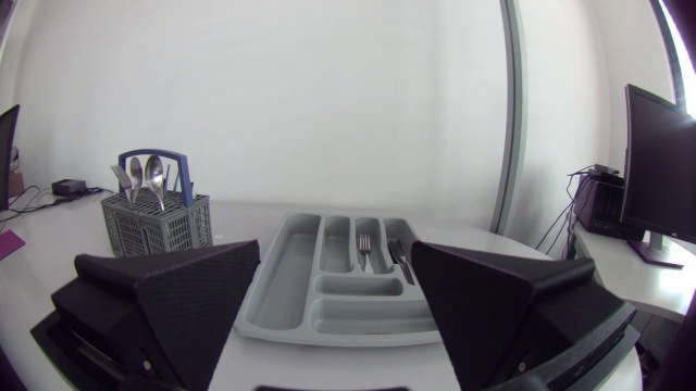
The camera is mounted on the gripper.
The basket at (158, 218): more than 20 inches from the lens or not? No.
Is the camera closer to the spot at (383, 67) than to the organizer at (295, 276)? No.
For this image, determine the depth of the spot at (236, 323). Roughly 9 inches.
